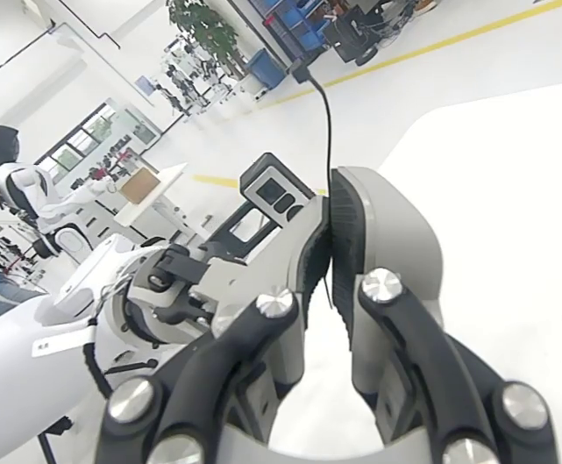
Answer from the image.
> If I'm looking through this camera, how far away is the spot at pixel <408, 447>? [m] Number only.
0.06
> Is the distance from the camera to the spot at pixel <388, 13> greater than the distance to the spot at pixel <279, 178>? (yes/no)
Yes
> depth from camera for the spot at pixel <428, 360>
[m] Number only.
0.07
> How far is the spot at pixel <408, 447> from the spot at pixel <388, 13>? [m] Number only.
4.31
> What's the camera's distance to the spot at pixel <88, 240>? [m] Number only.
2.86
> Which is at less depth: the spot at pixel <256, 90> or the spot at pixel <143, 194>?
spot at pixel <143, 194>
